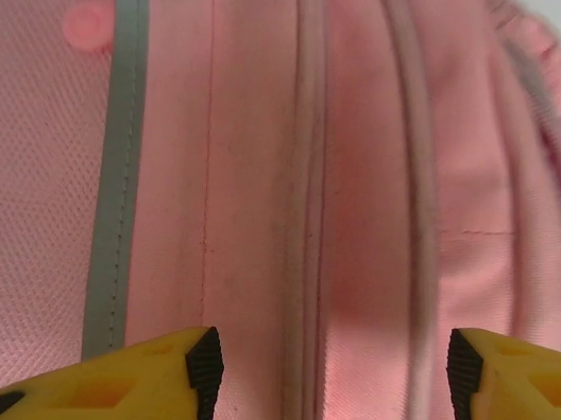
Q: Moving the pink snap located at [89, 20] away from the photo's centre by pulling: which side is the puller on, left or right?
A: Left.
Q: Of right or left, which half of the picture lacks the pink snap?
A: Right.
